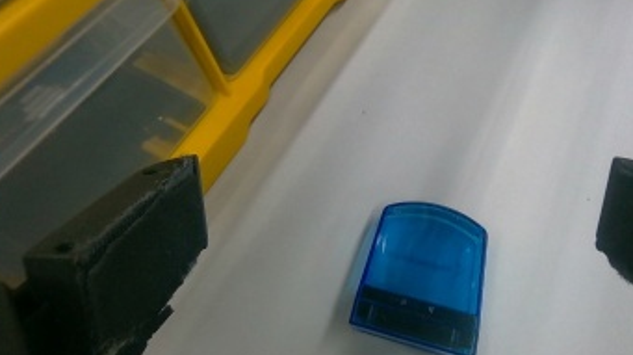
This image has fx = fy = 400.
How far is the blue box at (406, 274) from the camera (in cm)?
16.5
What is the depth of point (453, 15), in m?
0.274
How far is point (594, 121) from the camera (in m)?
0.227
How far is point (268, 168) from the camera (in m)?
0.221
